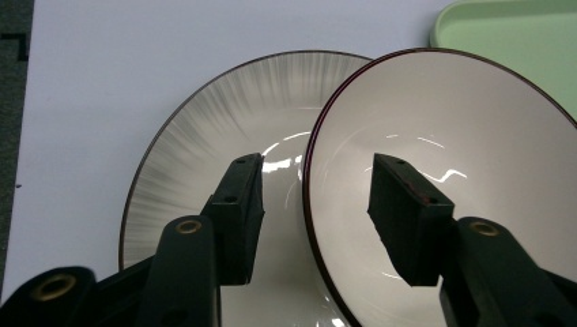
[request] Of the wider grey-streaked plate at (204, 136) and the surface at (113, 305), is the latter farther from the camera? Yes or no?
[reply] No
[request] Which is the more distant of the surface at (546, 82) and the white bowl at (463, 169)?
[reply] That would be the surface at (546, 82).
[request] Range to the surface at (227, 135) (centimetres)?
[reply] That's 21.8 centimetres.
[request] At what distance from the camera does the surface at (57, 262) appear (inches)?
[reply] The depth is 7.6 inches.
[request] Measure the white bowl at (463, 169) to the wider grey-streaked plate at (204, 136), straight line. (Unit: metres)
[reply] I'd say 0.181 metres.
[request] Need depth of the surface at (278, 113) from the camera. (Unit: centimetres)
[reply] 22.8 centimetres.
